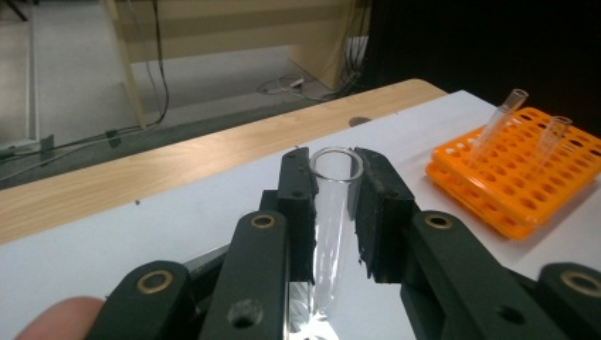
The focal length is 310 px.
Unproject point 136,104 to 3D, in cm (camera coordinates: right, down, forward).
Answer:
(-75.5, -30.3, 142.1)

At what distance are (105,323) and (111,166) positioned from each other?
38.0 centimetres

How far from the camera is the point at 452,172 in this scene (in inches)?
13.34

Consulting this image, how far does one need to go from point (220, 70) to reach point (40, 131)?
40.12 inches

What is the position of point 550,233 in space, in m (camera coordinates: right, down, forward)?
(0.281, 0.072, 0.340)

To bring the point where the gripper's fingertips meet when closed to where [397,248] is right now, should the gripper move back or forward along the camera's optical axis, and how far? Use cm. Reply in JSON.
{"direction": "back", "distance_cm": 3.1}

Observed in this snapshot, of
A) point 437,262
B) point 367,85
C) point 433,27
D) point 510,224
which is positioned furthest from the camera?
point 367,85

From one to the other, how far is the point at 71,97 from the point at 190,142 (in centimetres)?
170.3

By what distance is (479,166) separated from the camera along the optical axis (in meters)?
0.34

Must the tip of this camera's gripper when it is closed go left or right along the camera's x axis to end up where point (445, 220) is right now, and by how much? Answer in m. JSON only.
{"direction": "right", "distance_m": 0.024}

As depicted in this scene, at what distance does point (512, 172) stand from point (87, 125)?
1732mm

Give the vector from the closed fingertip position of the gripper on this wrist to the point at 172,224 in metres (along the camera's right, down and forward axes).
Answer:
(-0.133, 0.047, 0.182)

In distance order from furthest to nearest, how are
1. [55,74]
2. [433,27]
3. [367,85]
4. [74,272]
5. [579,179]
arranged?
[55,74], [367,85], [433,27], [579,179], [74,272]

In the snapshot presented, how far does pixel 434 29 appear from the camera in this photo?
121.0 cm

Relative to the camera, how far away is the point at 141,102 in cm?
146.4

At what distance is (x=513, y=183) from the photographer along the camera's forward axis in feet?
1.09

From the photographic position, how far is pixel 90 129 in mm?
1468

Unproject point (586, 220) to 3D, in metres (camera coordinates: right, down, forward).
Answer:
(0.340, 0.061, 0.361)

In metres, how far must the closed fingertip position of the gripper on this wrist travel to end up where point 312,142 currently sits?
0.31

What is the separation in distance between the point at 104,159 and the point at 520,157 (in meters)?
1.42

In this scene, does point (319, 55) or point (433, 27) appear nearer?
point (433, 27)

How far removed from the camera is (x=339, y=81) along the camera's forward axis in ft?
6.23

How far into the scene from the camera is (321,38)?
1692mm

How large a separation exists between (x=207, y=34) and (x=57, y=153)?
0.82 m

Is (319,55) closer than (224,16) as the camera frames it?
No

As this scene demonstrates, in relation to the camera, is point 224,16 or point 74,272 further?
point 224,16

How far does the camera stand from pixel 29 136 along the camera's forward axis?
1.39 meters
